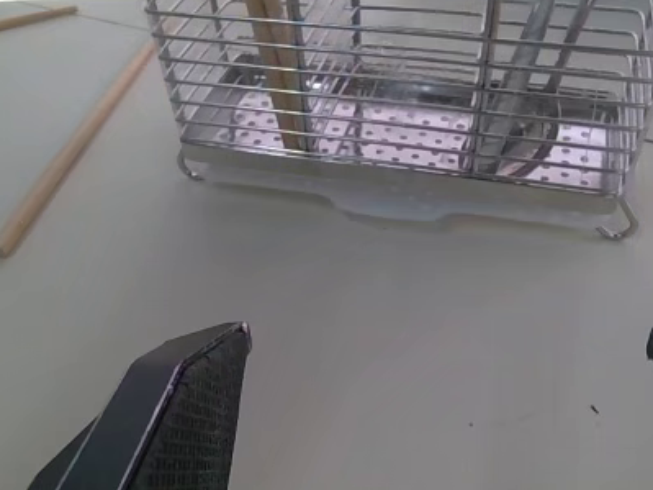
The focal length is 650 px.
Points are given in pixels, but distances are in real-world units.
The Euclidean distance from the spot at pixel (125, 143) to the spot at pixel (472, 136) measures 18.1 centimeters.
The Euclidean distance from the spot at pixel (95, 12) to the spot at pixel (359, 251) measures 30.6 centimeters.
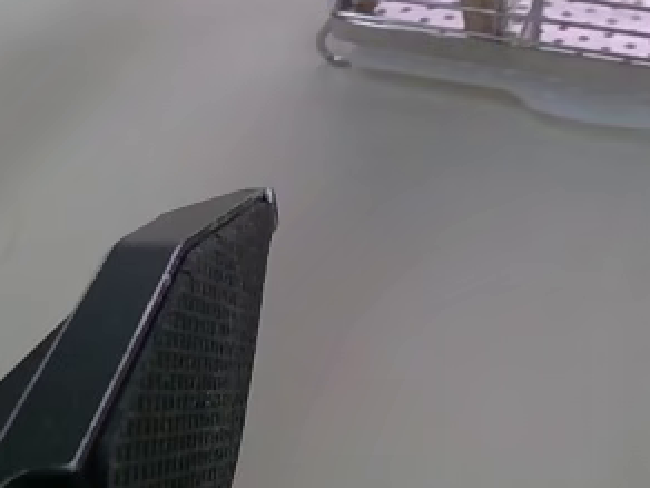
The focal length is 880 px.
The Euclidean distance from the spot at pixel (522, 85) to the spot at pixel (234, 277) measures 24.4 centimeters.
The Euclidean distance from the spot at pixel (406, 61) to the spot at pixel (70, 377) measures 27.1 centimeters.
